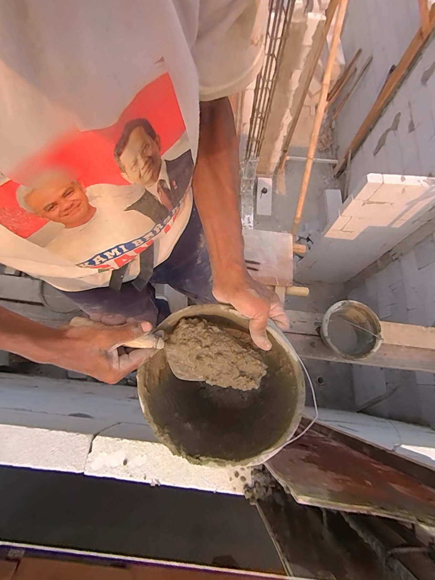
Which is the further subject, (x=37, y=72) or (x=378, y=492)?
(x=378, y=492)

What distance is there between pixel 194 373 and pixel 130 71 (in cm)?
37.4

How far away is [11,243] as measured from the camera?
0.893 feet

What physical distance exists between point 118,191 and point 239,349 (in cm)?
27.4

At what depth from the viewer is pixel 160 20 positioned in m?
0.174

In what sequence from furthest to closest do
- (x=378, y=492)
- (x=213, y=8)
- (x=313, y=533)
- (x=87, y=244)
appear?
(x=313, y=533)
(x=378, y=492)
(x=87, y=244)
(x=213, y=8)

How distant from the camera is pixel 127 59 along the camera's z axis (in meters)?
0.179

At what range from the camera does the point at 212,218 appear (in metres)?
0.408

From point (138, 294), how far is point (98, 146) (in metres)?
0.593

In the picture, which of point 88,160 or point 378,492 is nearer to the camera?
point 88,160

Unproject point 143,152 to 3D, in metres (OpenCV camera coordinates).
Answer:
(-0.067, -0.124, 0.250)

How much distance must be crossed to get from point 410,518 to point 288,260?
1.290m

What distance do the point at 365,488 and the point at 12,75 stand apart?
60.3 centimetres

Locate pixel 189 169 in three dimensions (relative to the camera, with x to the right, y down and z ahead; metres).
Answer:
(-0.033, -0.143, 0.325)

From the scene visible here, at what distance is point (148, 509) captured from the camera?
0.996m

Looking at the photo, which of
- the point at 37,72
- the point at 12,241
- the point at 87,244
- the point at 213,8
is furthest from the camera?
the point at 87,244

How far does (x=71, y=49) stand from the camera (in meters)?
0.154

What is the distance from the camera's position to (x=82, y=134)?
0.670 ft

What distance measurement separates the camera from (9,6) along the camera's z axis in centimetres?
13.2

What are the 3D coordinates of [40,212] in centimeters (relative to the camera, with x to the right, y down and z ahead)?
(-15.6, -6.9, 24.4)

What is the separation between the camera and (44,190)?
8.97 inches

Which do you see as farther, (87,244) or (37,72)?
(87,244)

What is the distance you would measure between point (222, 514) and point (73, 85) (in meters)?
1.298
